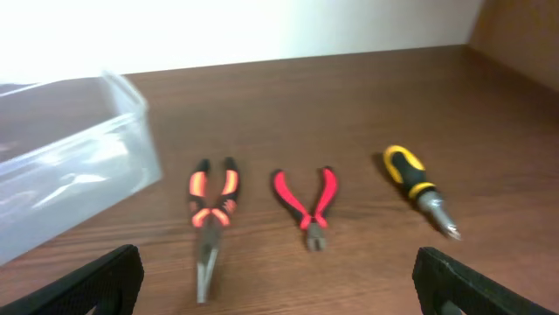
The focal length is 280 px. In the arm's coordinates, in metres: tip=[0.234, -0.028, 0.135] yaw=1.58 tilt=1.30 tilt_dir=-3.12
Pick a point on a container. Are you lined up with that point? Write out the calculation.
Container: at (79, 158)
Where the gripper would land if it went straight down: below the picture
Error right in the picture ≈ -0.178 m
Error up in the picture ≈ 0.136 m
Picture right, in the arm's axes = (cos(yaw), sin(yaw)) = (cos(1.58), sin(1.58)) = (-0.009, 1.000)
Picture up, in the arm's axes = (-sin(yaw), cos(yaw)) = (-1.000, -0.009)
Move = error right × picture right + error up × picture up = -0.178 × (-0.009, 1.000) + 0.136 × (-1.000, -0.009) = (-0.134, -0.179) m
Goal = tip + move = (0.234, -0.028) + (-0.134, -0.179) = (0.100, -0.207) m
Length of the move = √((-0.134)² + (-0.179)²) = 0.224 m
Lined up (within 0.02 m)? 0.224 ≥ 0.02, so no
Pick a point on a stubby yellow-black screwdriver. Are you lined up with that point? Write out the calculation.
Stubby yellow-black screwdriver: at (404, 166)
Where the gripper would land if it went straight down: below the picture
Error right in the picture ≈ 0.134 m
Error up in the picture ≈ 0.178 m
Picture right, in the arm's axes = (cos(yaw), sin(yaw)) = (cos(1.58), sin(1.58)) = (-0.009, 1.000)
Picture up, in the arm's axes = (-sin(yaw), cos(yaw)) = (-1.000, -0.009)
Move = error right × picture right + error up × picture up = 0.134 × (-0.009, 1.000) + 0.178 × (-1.000, -0.009) = (-0.179, 0.132) m
Goal = tip + move = (0.234, -0.028) + (-0.179, 0.132) = (0.055, 0.104) m
Length of the move = √((-0.179)² + 0.132²) = 0.222 m
Lined up (within 0.02 m)? 0.222 ≥ 0.02, so no
